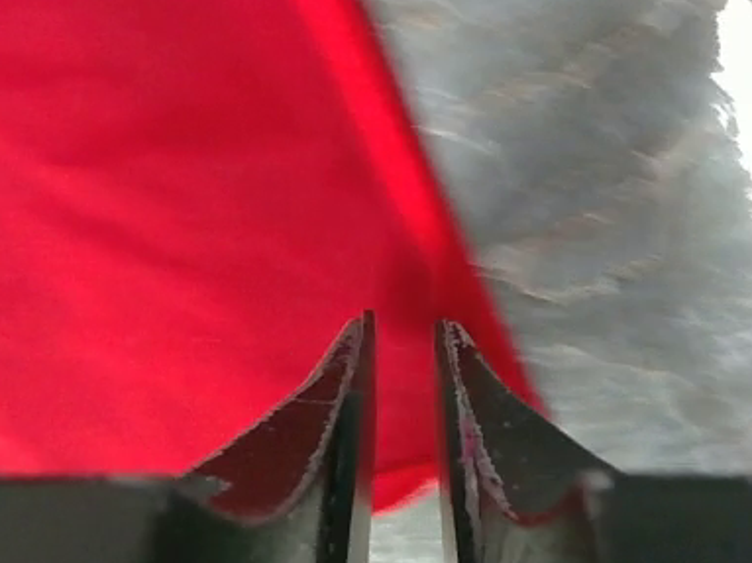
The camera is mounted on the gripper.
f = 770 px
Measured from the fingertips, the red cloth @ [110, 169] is 7.2 centimeters away.
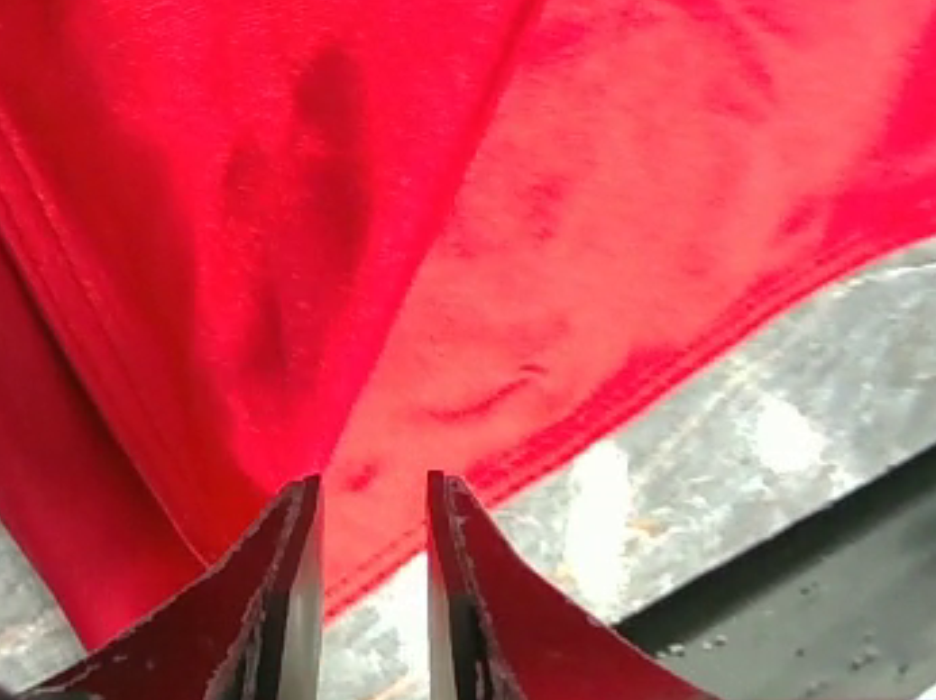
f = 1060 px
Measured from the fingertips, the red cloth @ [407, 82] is 6.1 centimeters away.
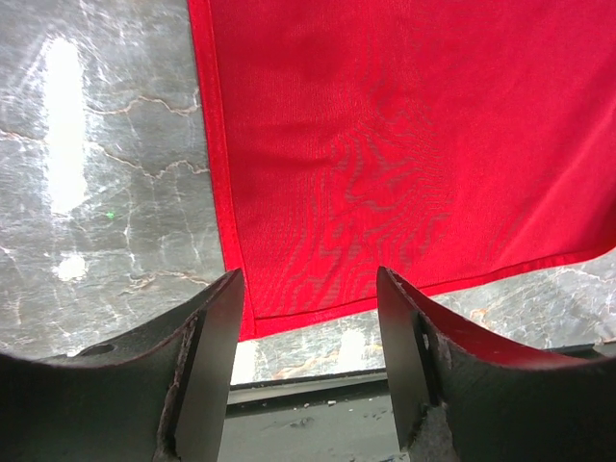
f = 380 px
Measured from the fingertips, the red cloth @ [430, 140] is 10.4 centimeters away.
